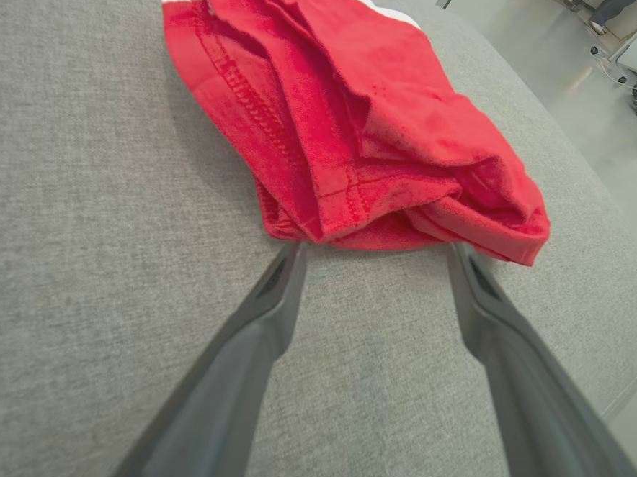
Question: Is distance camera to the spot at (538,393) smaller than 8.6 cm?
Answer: Yes.

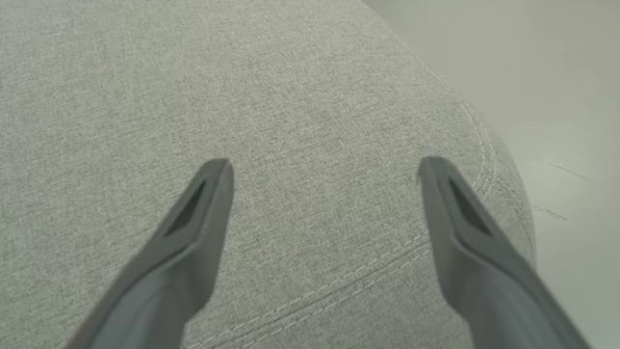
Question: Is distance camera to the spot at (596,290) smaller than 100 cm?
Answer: Yes.

